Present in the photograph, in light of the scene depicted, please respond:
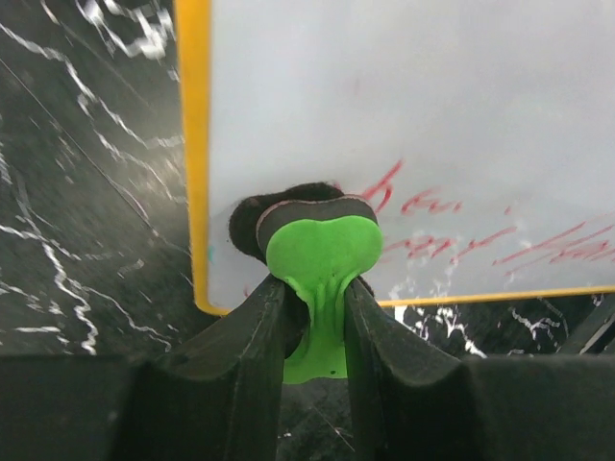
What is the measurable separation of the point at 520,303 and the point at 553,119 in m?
0.203

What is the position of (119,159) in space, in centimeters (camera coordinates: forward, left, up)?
(21.6, 9.6, 3.6)

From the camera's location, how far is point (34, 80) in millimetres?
205

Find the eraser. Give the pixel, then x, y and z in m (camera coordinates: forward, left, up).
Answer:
(322, 252), at (0.118, -0.004, -0.006)

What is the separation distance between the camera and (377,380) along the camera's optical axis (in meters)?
0.066

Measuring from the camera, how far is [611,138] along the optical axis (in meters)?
0.121

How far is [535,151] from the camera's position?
12.2cm

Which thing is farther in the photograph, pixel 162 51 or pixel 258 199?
pixel 162 51

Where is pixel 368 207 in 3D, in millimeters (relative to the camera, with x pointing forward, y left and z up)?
(124, -18, 7)

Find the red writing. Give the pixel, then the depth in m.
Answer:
[457, 246], 0.175 m

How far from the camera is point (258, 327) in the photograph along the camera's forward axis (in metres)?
0.096

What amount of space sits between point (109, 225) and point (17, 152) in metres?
0.054

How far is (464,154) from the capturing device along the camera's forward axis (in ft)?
0.389

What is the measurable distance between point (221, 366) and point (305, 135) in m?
0.058

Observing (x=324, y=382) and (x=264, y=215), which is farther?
(x=324, y=382)

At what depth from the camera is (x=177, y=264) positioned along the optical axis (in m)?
0.224

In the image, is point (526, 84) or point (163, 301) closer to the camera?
point (526, 84)

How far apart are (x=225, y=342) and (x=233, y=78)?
54 millimetres

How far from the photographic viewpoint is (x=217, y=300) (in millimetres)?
176
